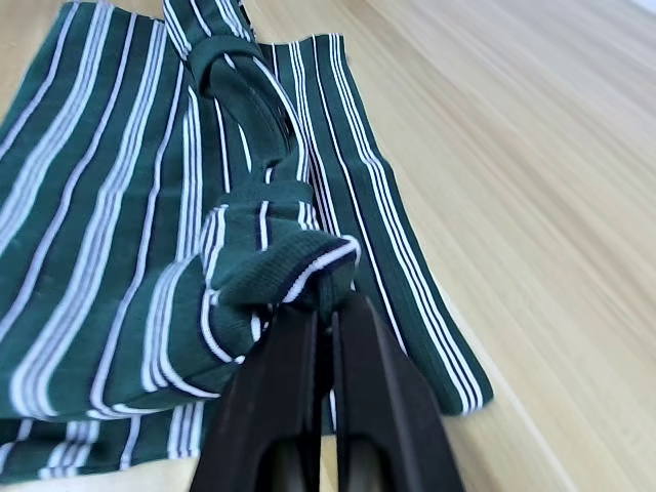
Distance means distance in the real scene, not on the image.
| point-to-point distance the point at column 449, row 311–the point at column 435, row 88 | 21.7cm |
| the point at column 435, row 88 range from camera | 27.7cm |
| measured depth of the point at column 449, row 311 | 16.1cm |
